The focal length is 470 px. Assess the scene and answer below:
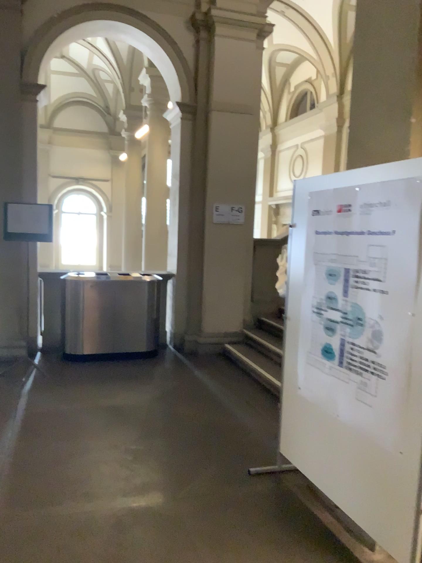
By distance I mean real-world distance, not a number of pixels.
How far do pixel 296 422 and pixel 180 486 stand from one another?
0.83 meters

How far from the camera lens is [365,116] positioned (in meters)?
2.63

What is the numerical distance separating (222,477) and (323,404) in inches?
34.5

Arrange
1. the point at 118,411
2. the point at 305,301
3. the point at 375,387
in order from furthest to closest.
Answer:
the point at 118,411 > the point at 305,301 > the point at 375,387

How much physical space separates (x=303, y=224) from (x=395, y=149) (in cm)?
69

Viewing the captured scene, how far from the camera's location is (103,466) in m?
3.13

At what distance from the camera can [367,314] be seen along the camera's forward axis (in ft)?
7.59

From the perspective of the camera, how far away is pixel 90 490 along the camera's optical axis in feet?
9.33

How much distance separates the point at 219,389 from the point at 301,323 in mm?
2003

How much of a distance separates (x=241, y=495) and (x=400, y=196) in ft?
6.40

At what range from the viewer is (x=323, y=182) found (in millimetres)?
2678

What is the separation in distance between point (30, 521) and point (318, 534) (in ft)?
5.06

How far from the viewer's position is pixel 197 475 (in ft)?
10.0

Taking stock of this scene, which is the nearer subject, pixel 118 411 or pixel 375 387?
pixel 375 387

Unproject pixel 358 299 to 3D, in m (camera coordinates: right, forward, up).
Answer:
(0.74, 2.38, -0.10)

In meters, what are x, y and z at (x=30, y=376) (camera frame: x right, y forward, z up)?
(-1.84, 4.80, -0.98)

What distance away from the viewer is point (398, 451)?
2107mm

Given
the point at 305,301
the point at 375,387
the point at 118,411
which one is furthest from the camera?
the point at 118,411

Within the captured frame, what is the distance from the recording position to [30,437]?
11.5ft

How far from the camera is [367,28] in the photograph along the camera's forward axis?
8.61 ft

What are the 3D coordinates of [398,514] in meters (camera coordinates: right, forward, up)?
(0.83, 2.11, -1.05)

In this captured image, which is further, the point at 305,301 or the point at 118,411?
the point at 118,411
